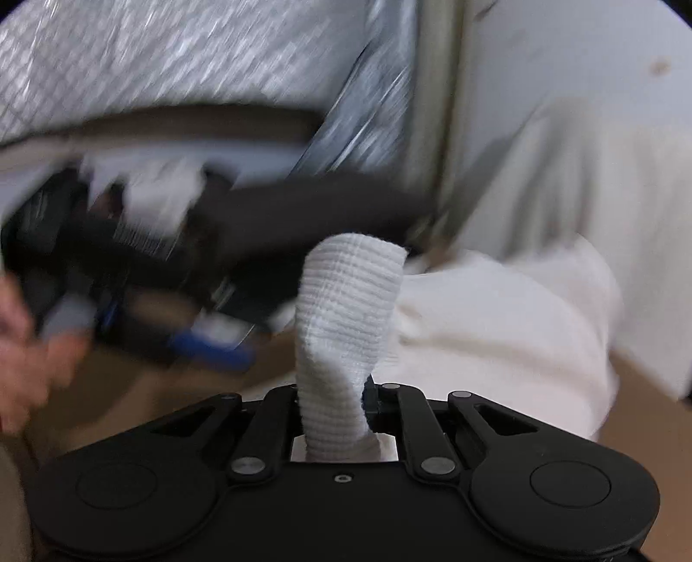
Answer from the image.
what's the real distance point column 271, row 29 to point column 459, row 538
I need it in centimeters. 113.0 cm.
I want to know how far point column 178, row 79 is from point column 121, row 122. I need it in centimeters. 23.4 cm.
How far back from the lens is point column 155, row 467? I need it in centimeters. 5.1 cm.
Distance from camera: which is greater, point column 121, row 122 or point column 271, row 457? Point column 121, row 122.
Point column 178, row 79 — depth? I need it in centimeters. 67.5 cm.
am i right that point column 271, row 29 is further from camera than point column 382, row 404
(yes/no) Yes.
